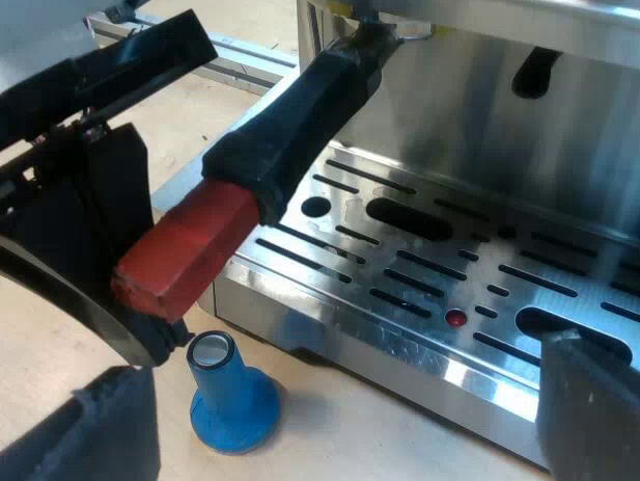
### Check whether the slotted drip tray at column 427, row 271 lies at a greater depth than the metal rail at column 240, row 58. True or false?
false

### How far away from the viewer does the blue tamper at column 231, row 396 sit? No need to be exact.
about 13 inches

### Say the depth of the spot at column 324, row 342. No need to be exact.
about 14 inches

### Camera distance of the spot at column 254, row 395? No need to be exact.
about 14 inches

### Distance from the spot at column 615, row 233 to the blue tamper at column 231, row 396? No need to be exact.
about 9 inches

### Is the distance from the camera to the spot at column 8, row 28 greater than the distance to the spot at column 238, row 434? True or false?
false

